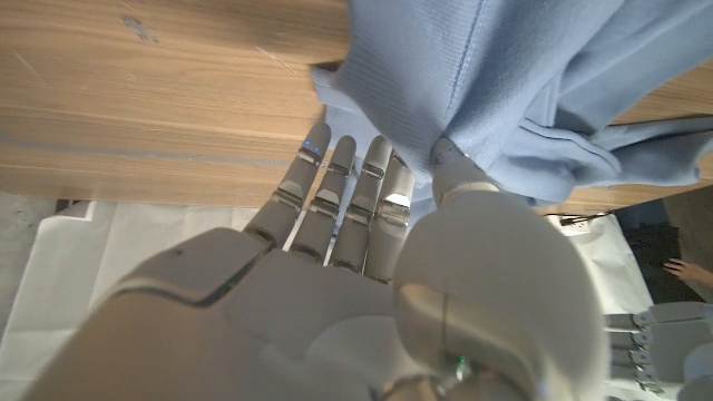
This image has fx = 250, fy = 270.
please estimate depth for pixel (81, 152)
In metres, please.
0.364
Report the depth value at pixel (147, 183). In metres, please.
0.477
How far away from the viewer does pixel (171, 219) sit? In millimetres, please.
597
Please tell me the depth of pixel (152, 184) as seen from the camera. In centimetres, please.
48.2
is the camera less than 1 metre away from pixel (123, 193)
Yes
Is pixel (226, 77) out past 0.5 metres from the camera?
No
